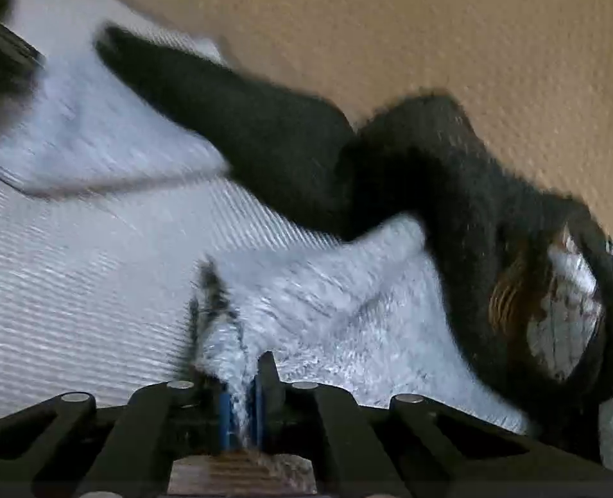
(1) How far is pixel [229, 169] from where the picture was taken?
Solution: The camera is 31 centimeters from pixel [229, 169].
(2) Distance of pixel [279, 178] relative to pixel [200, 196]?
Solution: approx 5 centimeters
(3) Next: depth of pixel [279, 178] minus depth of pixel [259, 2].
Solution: -17 centimeters, approximately.
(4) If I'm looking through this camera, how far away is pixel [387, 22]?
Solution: Around 47 centimeters.
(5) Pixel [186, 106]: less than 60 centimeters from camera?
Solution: yes
